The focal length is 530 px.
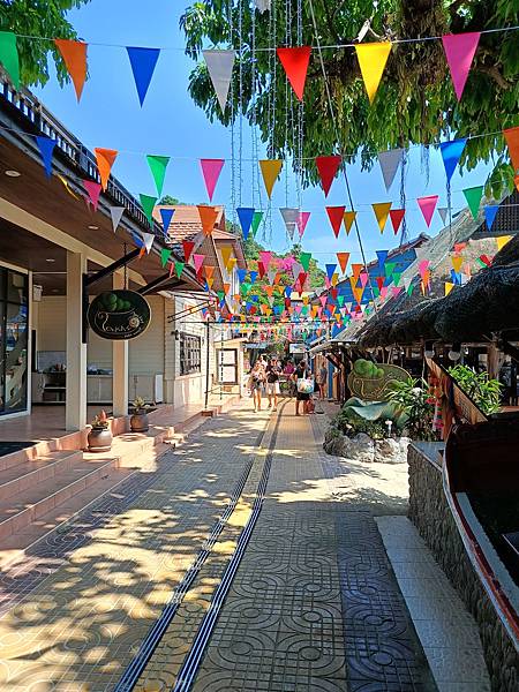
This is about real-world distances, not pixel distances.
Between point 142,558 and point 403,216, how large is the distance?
196 inches

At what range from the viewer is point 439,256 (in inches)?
564

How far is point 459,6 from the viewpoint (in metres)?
5.00

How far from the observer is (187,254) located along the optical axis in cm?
995

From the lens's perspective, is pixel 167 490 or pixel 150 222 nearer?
pixel 167 490

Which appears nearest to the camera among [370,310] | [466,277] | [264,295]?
[466,277]

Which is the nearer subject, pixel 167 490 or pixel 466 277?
pixel 167 490

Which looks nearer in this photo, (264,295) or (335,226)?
(335,226)

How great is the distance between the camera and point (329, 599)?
3799 millimetres

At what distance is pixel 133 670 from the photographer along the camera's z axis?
9.48 ft

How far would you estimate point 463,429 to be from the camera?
3.83m

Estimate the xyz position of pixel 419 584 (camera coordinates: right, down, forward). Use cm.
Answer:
(119, 177, 393)

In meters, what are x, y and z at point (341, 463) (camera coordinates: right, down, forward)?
(1.41, 2.00, 9.05)

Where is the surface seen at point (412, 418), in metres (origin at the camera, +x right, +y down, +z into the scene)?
(2.70, 1.27, 9.37)

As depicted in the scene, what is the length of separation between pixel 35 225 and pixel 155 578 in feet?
17.4

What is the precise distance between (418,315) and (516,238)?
4.47 ft

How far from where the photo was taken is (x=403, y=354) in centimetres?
1741

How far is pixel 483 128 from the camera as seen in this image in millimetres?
5629

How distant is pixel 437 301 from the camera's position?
13.3ft

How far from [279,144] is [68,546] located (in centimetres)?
503

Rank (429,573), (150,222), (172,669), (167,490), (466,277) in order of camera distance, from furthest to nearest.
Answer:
(466,277)
(150,222)
(167,490)
(429,573)
(172,669)

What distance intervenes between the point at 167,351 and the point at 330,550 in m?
10.9

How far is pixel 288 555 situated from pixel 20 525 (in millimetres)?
2557
